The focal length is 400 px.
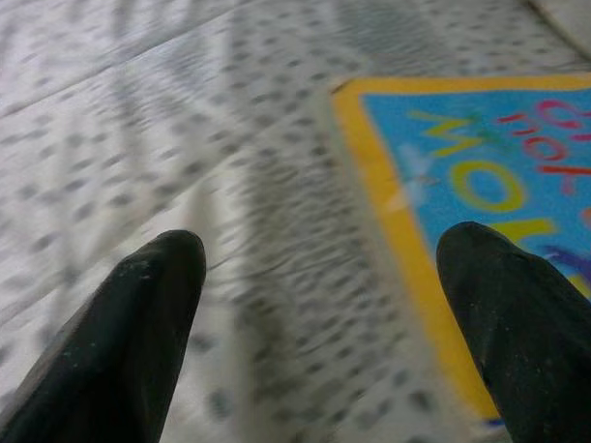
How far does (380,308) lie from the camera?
12.8 centimetres

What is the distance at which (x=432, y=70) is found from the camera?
0.225m

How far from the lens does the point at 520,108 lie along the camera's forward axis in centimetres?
19.8

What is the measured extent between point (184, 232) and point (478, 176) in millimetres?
125

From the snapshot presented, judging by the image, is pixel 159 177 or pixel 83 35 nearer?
pixel 159 177

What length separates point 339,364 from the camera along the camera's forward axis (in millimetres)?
118

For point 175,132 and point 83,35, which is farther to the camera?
point 83,35

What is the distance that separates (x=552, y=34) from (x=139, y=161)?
283 millimetres

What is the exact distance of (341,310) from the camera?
0.419 ft

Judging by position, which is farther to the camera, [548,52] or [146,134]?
[548,52]

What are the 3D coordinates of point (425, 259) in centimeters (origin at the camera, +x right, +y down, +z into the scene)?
(4.5, 1.3, 13.6)

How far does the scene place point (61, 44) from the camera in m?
0.227

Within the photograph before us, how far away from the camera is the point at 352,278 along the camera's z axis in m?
0.135

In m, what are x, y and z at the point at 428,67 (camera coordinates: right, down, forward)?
(0.077, -0.090, 0.227)

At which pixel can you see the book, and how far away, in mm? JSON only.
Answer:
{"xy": [489, 193], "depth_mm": 157}

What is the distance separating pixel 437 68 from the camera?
227 mm

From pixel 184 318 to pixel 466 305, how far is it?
6.2 centimetres

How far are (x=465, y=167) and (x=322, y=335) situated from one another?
97 millimetres
